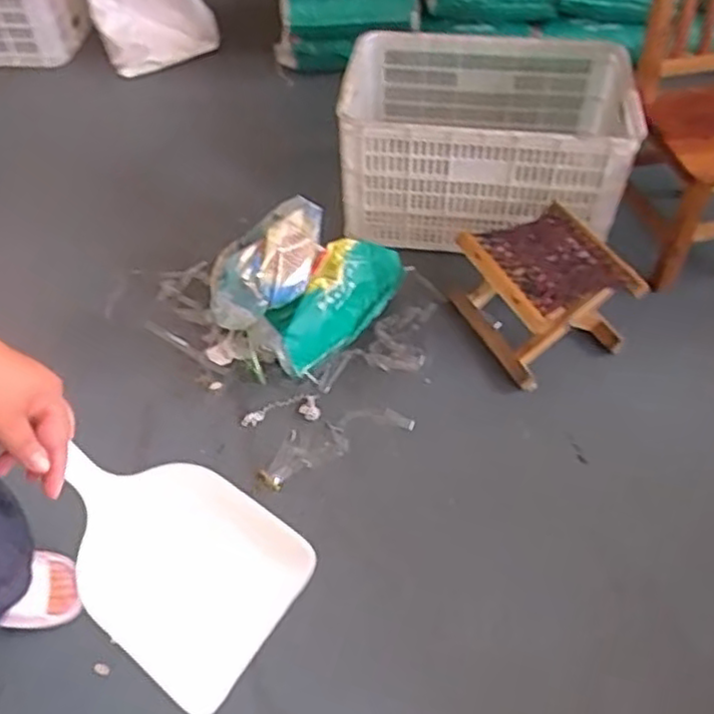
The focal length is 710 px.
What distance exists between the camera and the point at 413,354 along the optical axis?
4.786 ft

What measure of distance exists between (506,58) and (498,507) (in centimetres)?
116.0

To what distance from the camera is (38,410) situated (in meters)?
0.48

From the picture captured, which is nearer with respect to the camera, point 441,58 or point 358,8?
point 441,58

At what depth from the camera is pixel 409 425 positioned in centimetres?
134.1

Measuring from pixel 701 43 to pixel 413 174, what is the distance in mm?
964

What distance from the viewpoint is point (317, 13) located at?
7.280 ft

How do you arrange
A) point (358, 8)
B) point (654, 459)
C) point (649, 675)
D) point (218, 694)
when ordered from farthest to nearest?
point (358, 8), point (654, 459), point (649, 675), point (218, 694)

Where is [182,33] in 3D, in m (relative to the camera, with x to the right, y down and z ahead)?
(-0.584, -1.079, 2.358)

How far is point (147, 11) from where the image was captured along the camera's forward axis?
7.664ft

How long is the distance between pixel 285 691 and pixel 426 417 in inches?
21.86

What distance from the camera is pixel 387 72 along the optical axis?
6.016ft

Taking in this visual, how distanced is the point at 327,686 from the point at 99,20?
2290 mm

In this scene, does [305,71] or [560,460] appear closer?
[560,460]

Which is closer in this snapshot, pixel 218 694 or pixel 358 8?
pixel 218 694

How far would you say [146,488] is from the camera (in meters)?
0.54

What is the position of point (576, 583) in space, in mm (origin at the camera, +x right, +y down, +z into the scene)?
(352, 363, 1135)

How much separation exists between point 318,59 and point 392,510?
1618 mm

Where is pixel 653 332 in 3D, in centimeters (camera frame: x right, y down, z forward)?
(62.2, -5.2, 148.4)

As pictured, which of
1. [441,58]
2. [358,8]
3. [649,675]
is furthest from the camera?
[358,8]

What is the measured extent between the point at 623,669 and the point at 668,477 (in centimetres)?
37.1

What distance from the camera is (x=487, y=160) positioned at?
149.9 centimetres

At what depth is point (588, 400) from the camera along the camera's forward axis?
1.39 metres
